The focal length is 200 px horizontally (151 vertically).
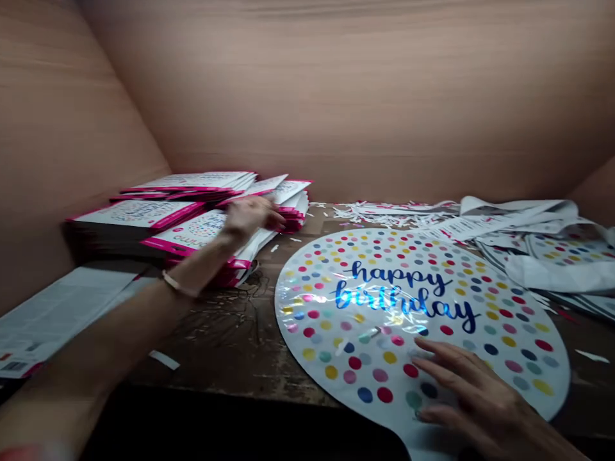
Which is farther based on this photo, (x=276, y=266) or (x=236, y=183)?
(x=236, y=183)

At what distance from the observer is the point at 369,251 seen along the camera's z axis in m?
0.45

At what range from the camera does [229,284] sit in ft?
1.25

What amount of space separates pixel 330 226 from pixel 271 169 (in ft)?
0.99

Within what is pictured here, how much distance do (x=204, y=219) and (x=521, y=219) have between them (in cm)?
78.4

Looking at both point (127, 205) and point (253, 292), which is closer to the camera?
point (253, 292)

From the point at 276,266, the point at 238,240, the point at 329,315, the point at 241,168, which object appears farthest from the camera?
the point at 241,168

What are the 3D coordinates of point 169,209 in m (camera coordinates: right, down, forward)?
(-0.279, -0.056, 0.413)

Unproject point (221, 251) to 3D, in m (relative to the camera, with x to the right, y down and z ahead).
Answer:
(-0.105, 0.034, 0.251)

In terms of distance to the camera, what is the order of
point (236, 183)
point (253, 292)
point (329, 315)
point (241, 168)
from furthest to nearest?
point (241, 168)
point (236, 183)
point (253, 292)
point (329, 315)

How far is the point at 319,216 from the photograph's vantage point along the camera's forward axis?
60.3 cm

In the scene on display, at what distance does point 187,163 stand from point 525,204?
1022 mm

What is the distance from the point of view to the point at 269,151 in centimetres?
60.0

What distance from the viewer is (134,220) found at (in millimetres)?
374

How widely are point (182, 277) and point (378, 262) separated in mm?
351

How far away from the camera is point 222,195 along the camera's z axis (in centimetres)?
45.8

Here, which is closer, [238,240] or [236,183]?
[238,240]

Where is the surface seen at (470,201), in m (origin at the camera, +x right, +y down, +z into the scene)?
(0.472, -0.111, 0.570)

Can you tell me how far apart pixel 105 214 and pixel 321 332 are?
0.48m

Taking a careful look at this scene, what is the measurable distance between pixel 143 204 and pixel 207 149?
32.0 cm

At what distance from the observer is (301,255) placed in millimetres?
449

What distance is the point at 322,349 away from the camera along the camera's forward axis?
27.7cm

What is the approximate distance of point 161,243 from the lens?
0.34 metres
